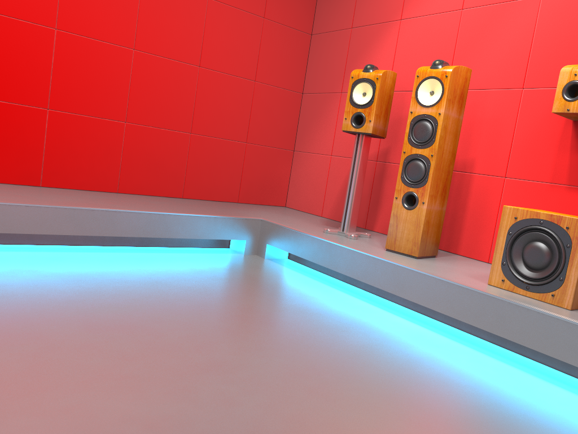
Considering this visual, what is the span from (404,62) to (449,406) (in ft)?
8.44

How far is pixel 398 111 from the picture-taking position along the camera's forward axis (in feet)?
11.5

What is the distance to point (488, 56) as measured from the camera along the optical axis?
2.97 meters

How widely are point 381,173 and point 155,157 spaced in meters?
1.65

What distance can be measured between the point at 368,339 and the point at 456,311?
43 centimetres

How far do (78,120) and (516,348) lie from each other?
290cm

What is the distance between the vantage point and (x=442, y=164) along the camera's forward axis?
2656mm

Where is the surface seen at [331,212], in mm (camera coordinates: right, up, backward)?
(339, 34, -3983)

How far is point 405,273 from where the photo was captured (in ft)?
7.81

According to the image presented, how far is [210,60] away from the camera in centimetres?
379

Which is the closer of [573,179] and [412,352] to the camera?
[412,352]

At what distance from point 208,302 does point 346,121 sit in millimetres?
1487

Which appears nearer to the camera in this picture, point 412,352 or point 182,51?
point 412,352

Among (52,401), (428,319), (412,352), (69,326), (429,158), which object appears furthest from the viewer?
(429,158)

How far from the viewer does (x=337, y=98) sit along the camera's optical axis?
400cm

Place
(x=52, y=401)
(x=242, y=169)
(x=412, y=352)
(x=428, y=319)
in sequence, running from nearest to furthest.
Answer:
(x=52, y=401) < (x=412, y=352) < (x=428, y=319) < (x=242, y=169)

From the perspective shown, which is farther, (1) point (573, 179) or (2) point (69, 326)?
(1) point (573, 179)

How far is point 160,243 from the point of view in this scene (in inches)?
125

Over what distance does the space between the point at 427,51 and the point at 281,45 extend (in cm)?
131

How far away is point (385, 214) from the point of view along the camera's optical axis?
3539 mm

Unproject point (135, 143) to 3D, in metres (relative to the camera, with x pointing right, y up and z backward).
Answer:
(-1.09, 0.52, -3.57)

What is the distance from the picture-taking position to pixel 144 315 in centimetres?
191

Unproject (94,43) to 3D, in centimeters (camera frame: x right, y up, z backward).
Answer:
(-128, 114, -329)
